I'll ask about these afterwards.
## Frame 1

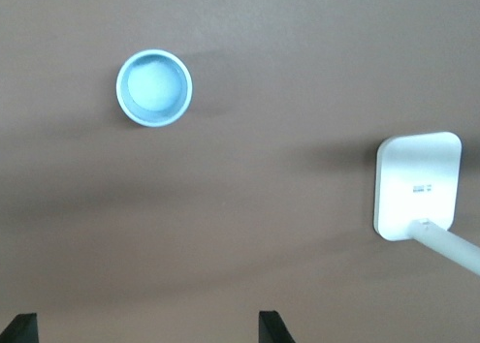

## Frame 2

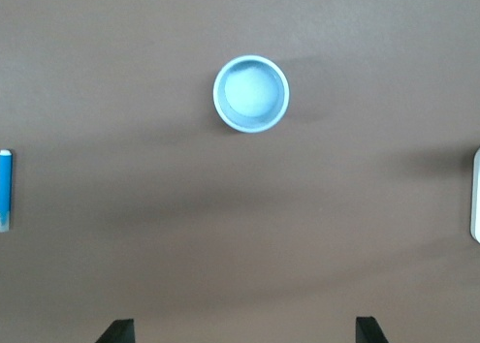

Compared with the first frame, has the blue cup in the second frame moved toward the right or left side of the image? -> Right
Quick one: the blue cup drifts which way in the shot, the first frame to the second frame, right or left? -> Right
